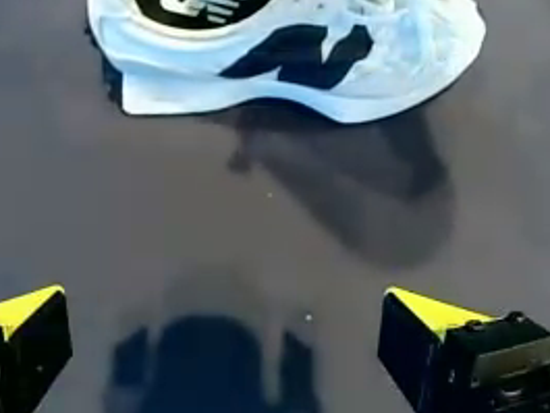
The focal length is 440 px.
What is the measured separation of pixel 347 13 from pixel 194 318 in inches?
8.36

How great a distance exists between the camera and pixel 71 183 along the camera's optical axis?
283 millimetres

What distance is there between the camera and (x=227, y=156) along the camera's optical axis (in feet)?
0.985

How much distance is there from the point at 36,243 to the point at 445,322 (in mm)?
271

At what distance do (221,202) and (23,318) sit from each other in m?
0.209

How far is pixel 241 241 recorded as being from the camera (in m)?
0.289

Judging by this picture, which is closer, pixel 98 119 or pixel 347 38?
pixel 347 38

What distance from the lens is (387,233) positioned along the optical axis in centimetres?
30.1

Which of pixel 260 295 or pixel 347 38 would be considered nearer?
pixel 347 38

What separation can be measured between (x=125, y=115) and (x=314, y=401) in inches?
9.45

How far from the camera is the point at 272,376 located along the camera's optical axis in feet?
0.894

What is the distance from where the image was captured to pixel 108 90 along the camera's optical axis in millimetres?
300

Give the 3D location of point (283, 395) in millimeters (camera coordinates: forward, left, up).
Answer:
(271, -8, -125)

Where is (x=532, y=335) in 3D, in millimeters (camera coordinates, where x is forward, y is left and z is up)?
(74, -52, -27)

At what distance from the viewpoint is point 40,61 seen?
0.299 m

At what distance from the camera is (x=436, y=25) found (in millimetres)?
280

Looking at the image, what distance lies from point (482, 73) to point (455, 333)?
1.083ft

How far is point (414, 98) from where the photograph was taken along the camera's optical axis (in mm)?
305

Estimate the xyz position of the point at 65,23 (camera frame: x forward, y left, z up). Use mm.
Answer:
(308, 173, 148)

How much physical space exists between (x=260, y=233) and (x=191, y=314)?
0.230 feet

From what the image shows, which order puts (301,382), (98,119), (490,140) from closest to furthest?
(301,382), (98,119), (490,140)

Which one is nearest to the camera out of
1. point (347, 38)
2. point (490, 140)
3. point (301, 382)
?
point (347, 38)

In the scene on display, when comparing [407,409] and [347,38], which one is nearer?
[347,38]
